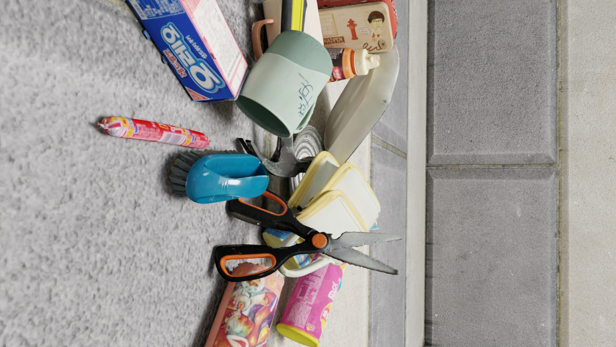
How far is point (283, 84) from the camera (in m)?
0.50
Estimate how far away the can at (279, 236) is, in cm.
67.7
